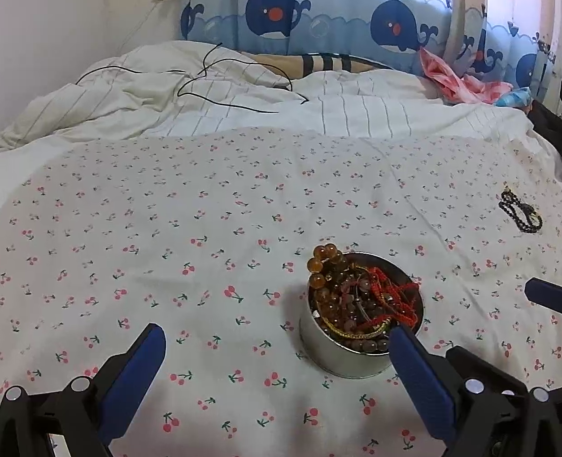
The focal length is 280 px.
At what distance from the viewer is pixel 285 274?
27.0cm

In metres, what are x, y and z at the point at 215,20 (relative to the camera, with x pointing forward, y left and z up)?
(0.779, 0.232, 0.765)

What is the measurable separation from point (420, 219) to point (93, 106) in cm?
70.9

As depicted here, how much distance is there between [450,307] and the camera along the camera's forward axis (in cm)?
23.2

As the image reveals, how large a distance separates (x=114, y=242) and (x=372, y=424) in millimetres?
320

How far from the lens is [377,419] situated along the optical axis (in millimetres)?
163

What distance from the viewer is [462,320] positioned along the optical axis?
219 millimetres

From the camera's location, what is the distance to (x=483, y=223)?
0.335 m

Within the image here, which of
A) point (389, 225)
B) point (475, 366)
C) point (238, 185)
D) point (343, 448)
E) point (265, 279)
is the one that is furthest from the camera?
point (238, 185)

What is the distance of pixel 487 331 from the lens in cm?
20.1

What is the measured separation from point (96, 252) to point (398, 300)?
0.317 metres

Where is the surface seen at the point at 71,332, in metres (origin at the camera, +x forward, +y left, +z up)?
(0.174, 0.180, -0.085)

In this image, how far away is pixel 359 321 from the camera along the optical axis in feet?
0.610

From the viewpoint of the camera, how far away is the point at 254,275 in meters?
0.262

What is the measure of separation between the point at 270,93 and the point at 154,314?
67.8cm

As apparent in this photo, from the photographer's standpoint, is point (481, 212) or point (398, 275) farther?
point (481, 212)

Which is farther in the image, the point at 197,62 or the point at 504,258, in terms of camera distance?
the point at 197,62
